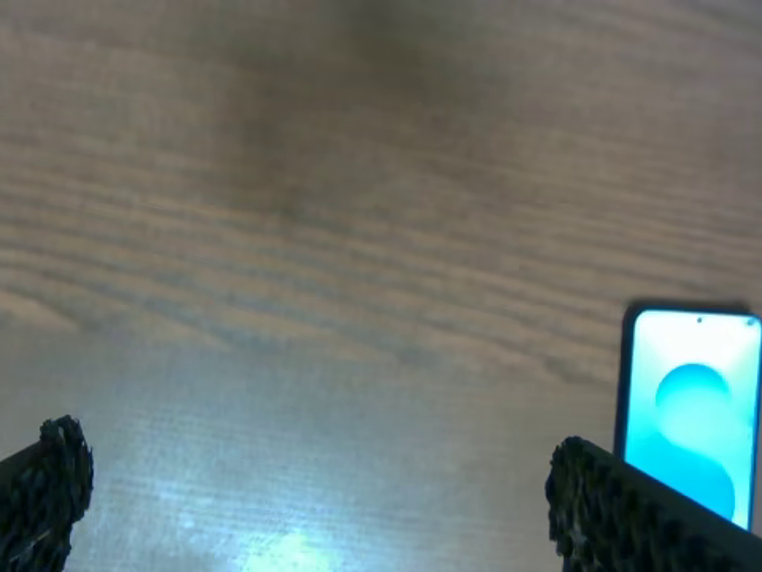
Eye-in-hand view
In this picture, the phone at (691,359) is left of the gripper or right?
Answer:
Right
What's the along-axis gap between the gripper tips and the phone?
Answer:
6.1 inches
